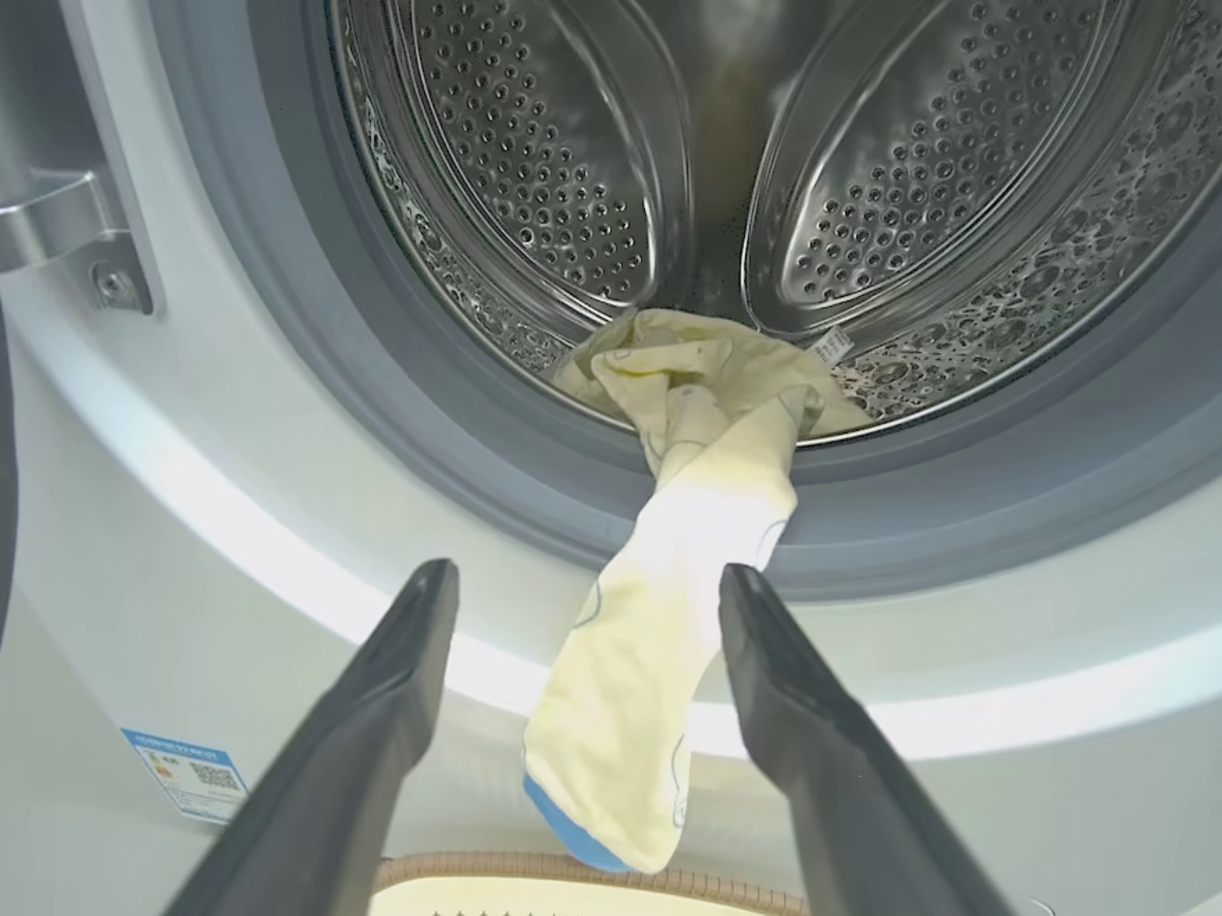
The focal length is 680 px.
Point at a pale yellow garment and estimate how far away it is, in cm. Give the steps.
Position in the image: (719, 391)
Opposite edges: (538, 783), (742, 326)
Apparent span = sqrt((742 - 538)**2 + (783 - 326)**2) = 500 px
Physical span ~ 21.3 cm
Distance = focal length * physical span / apparent span = 680 * 21.3 / 500 = 29.0 cm
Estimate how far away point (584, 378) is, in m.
0.302
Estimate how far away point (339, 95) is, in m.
0.213
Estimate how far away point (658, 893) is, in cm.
33.6
